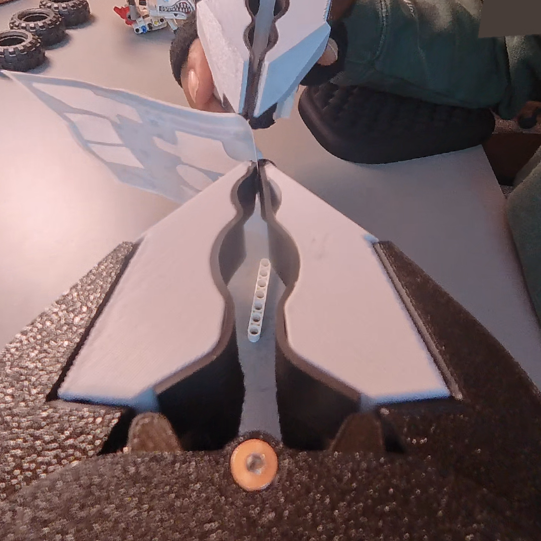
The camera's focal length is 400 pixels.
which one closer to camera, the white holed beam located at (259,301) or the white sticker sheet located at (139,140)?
white sticker sheet
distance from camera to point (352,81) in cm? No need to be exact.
35
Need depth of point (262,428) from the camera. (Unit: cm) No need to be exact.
22
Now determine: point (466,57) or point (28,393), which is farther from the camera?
point (466,57)
